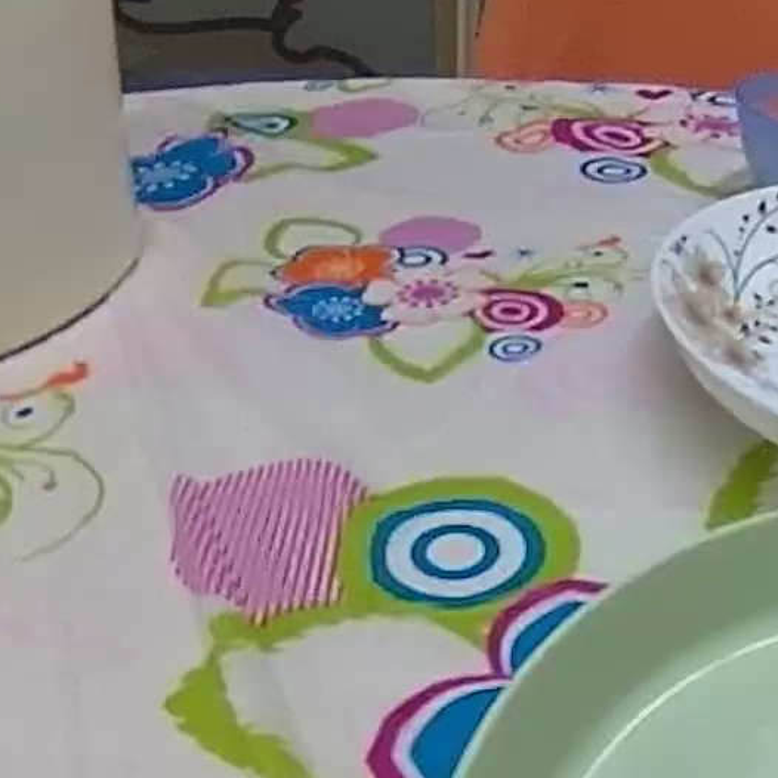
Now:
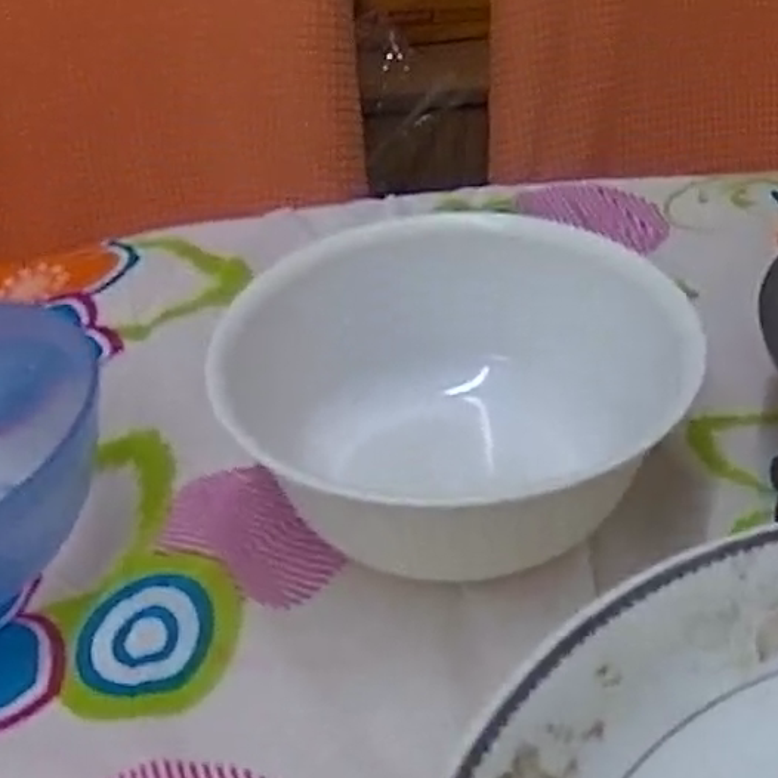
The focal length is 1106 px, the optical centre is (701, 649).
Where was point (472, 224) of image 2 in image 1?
out of view
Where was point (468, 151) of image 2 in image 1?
out of view
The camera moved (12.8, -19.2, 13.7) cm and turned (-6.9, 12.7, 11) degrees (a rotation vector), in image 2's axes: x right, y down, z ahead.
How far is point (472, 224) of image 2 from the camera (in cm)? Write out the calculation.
Same point in image 1: out of view, so can't triangulate
Depth by eye: about 27.8 cm
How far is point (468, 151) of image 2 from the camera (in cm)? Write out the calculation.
Same point in image 1: out of view, so can't triangulate
Depth by eye: about 96.8 cm
